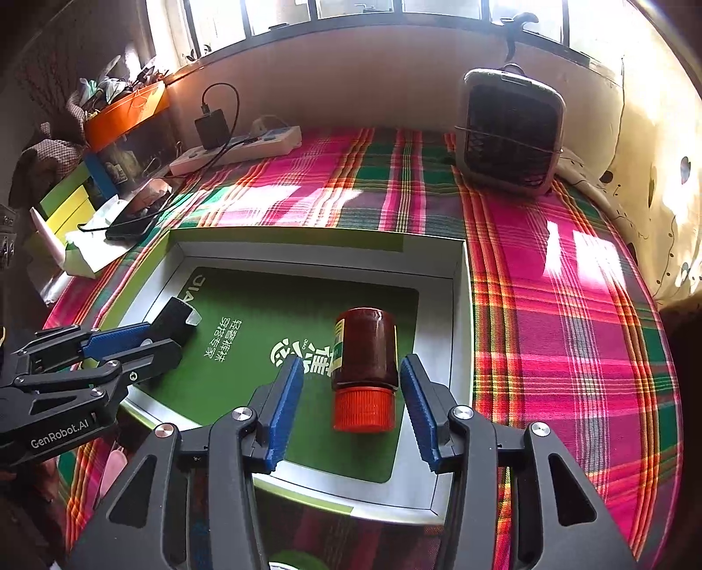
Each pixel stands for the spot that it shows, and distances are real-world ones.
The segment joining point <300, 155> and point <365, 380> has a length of 0.344 m.
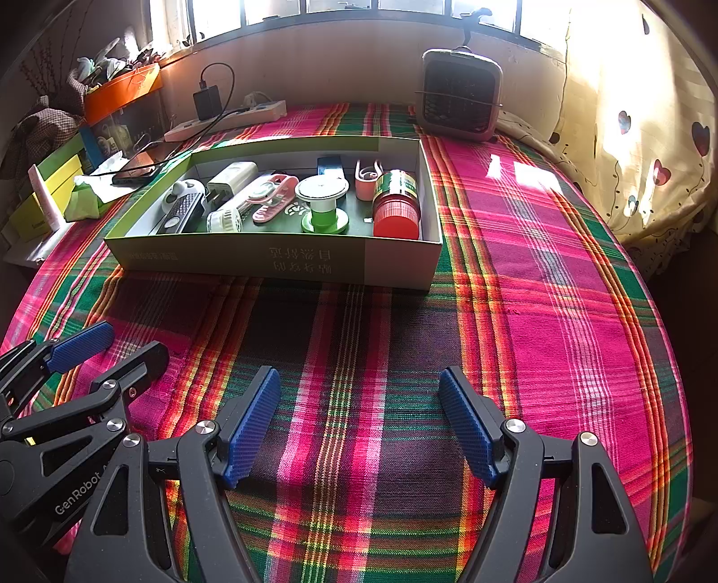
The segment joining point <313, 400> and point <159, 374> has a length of 0.088 m.
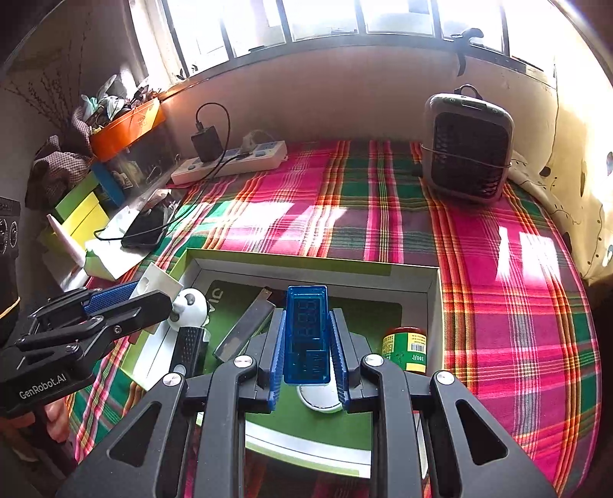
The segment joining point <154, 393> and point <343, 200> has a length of 0.282 m.
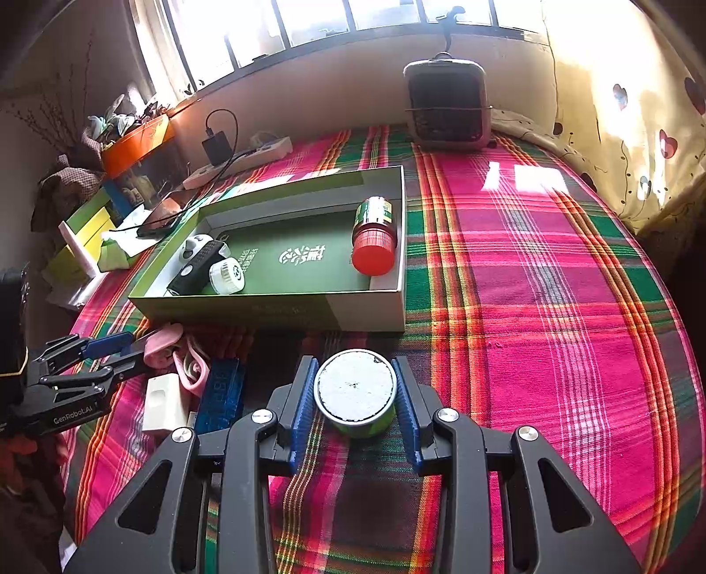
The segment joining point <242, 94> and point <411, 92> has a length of 0.422 m.
